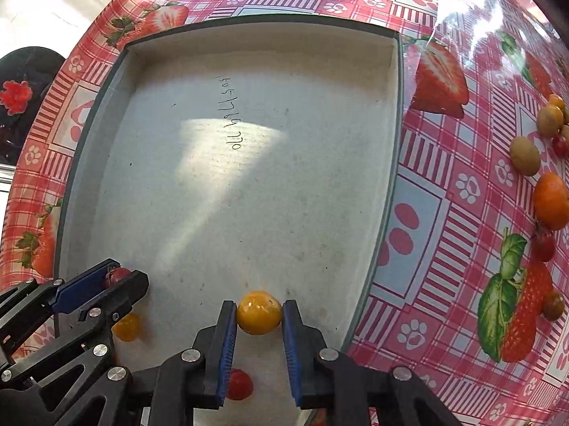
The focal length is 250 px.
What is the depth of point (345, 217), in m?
0.12
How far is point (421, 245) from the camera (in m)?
0.12
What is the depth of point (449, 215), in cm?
11.0
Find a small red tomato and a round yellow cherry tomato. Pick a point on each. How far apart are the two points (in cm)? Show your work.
Small red tomato: pixel (239, 384), depth ~ 12.6 cm
Round yellow cherry tomato: pixel (259, 312), depth ~ 11.3 cm
Difference in the image plane ~ 5.0 cm
Depth difference = 12.6 - 11.3 = 1.3 cm
Straight-line distance = sqrt(difference in the image plane**2 + depth difference**2) = sqrt(5.0**2 + 1.3**2) = 5.2 cm
